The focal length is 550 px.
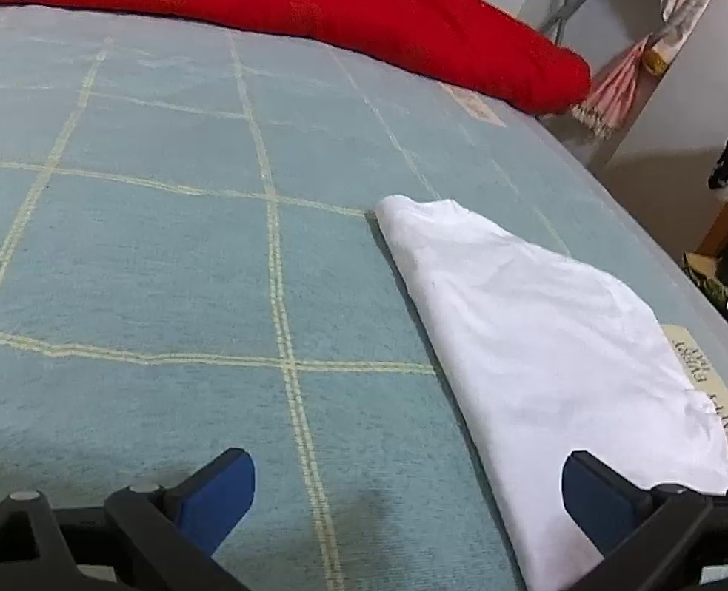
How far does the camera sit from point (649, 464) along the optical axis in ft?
1.01

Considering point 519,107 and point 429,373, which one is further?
point 519,107

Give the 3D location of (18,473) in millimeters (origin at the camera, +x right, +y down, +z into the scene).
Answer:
(-127, 61, 164)

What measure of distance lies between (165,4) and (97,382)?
604mm

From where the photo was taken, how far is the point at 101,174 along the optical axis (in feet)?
1.06

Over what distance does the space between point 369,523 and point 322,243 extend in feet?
0.66

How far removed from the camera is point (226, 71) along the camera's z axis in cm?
54.8

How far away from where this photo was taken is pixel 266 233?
34.2 cm

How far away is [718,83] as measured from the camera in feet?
4.85

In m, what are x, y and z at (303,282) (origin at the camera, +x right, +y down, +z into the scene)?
(-0.035, -0.008, 0.320)

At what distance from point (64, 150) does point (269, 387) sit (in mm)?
229

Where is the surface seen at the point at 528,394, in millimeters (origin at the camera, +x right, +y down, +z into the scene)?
(96, 58, 310)

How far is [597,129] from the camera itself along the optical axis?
198.8cm

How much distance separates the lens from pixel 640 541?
0.07m

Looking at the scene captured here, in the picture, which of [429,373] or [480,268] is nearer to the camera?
[429,373]

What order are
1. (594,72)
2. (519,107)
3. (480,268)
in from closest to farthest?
(480,268) → (519,107) → (594,72)

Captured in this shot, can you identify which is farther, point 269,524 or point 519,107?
point 519,107

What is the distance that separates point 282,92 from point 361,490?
45.8 cm

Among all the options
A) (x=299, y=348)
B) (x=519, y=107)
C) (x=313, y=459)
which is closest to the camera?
(x=313, y=459)

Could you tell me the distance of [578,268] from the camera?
45.4 centimetres

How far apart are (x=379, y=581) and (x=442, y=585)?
0.089ft

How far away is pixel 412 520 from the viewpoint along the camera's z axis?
0.22m

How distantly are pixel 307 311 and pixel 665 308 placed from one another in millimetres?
434
